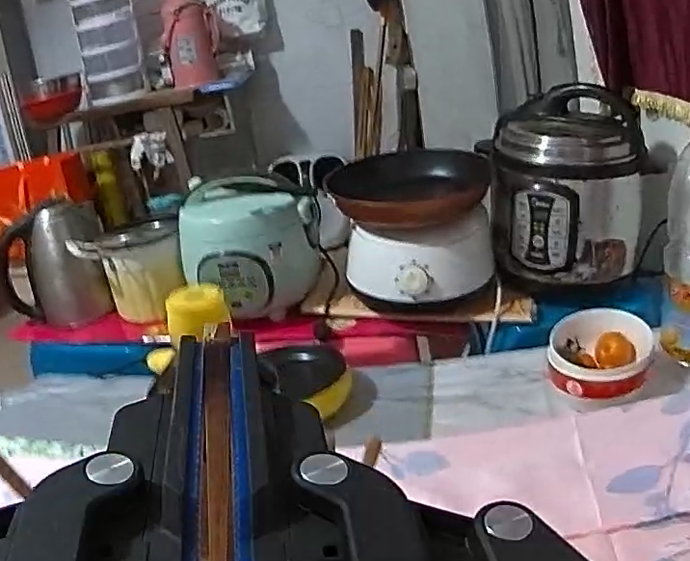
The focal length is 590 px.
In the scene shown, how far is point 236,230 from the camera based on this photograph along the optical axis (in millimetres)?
847

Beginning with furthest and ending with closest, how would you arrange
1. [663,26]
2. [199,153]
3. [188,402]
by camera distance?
[199,153] > [663,26] > [188,402]

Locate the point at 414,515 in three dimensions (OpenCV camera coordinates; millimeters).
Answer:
(11, 32, 78)

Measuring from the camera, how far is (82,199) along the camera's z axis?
1.888 m

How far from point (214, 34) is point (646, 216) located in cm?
165.3

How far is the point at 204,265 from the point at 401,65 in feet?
5.085

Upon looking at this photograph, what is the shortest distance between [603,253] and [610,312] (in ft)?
0.617

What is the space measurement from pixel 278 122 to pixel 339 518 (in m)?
2.394

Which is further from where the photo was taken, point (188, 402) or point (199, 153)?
point (199, 153)

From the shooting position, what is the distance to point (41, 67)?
223.4 cm

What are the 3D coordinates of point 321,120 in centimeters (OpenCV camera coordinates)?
(-8.7, -64.6, 235.6)

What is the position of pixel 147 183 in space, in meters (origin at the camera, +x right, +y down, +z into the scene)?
(-0.691, -0.338, 1.988)

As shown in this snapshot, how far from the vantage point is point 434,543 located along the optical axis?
0.265 ft

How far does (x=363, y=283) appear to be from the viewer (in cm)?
86.8

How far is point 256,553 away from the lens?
0.240ft

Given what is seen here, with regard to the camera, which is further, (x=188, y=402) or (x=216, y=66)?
(x=216, y=66)

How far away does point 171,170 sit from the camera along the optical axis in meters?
1.977

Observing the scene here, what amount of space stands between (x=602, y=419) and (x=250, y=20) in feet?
6.548

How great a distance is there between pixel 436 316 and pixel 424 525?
786 mm

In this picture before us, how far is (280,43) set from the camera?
2.210m

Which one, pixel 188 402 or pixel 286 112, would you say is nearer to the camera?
pixel 188 402

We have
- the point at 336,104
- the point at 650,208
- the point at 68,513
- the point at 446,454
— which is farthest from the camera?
the point at 336,104

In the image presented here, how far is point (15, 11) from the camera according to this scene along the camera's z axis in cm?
206.0
